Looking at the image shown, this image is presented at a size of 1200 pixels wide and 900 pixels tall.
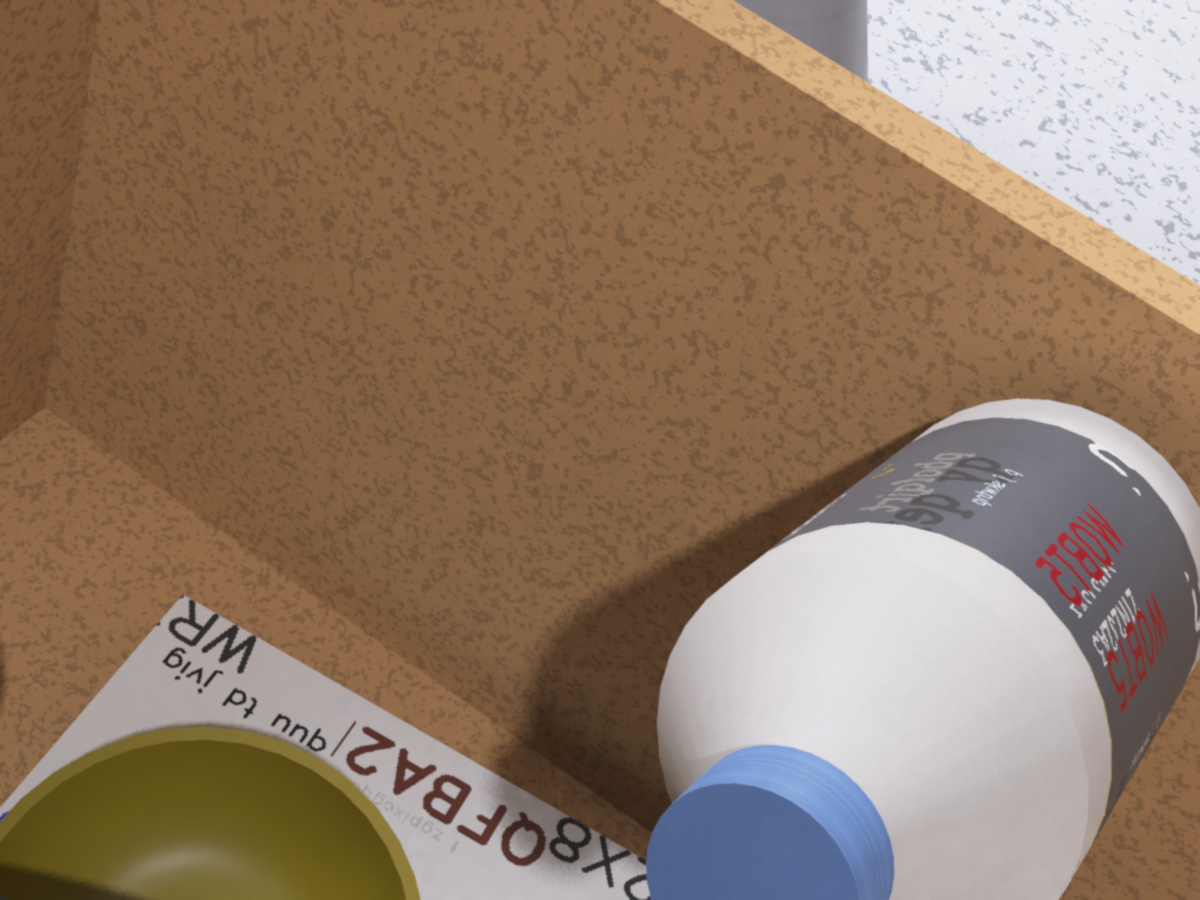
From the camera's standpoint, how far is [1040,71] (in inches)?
32.48

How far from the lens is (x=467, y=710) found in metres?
0.520

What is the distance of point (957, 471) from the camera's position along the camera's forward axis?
12.50 inches

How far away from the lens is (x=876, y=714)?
265 mm

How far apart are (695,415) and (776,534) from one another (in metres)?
0.032

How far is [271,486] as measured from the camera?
513 mm

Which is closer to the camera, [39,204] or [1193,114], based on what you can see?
[39,204]

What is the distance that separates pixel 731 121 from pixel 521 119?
0.049 meters

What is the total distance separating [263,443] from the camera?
0.505 meters

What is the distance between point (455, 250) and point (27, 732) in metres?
0.161

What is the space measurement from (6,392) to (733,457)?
20.9 cm

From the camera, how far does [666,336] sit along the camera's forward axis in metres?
0.416

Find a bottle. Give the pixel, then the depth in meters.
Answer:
(934, 672), 0.268 meters

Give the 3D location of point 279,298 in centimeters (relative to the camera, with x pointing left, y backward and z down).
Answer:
(7.7, -47.1, -3.6)

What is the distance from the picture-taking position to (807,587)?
0.919 ft

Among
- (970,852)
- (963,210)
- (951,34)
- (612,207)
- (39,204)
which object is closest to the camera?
(970,852)

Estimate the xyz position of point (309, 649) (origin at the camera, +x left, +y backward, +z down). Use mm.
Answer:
(76, -518, 53)

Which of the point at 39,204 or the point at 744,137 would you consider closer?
the point at 744,137
